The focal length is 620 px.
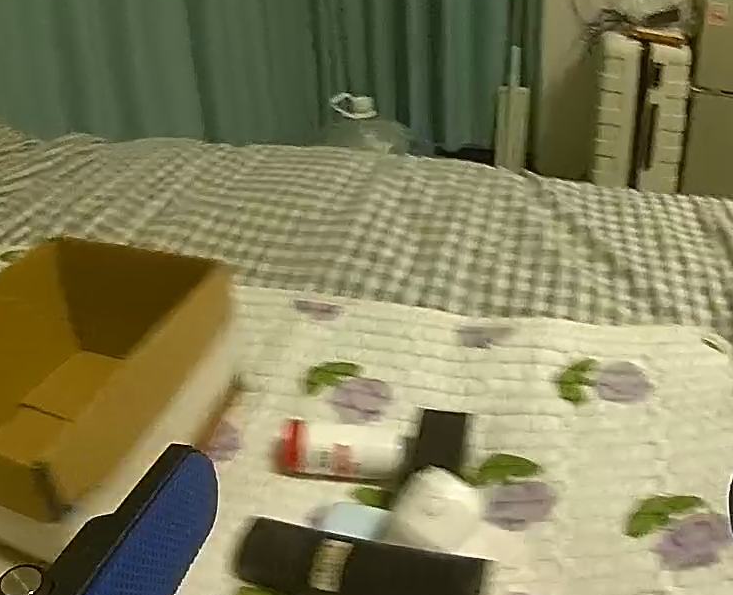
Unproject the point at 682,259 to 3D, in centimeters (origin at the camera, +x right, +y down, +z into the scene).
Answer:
(29.1, -3.4, 51.9)

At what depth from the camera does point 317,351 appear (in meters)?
0.49

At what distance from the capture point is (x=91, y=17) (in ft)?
4.44

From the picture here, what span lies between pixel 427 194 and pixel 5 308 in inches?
16.76

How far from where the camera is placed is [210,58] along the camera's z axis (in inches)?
71.10

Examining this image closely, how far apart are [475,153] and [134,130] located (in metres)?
1.37

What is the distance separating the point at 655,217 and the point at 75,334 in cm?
58.1

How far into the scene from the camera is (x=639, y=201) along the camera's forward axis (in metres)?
0.62

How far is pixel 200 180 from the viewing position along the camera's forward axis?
717 millimetres

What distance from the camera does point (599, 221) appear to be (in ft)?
1.93

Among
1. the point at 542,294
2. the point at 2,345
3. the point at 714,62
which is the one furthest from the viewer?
the point at 714,62

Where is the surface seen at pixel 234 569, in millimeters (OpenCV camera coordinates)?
(-82, 157, 332)

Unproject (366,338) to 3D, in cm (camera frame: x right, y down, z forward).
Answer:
(0.0, 3.3, 50.0)

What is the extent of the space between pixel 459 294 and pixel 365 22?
2.09m

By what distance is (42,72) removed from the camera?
1280 millimetres

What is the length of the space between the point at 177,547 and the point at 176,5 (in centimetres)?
182.1

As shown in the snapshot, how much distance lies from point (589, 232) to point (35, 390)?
52.8 cm

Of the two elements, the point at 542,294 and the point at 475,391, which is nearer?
the point at 475,391

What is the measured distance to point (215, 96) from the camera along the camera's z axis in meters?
1.87

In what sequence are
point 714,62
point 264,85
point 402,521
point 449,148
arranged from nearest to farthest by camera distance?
point 402,521, point 714,62, point 264,85, point 449,148

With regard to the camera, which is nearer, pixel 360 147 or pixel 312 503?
pixel 312 503

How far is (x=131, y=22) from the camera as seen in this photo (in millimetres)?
1462

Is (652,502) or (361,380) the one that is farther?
(361,380)
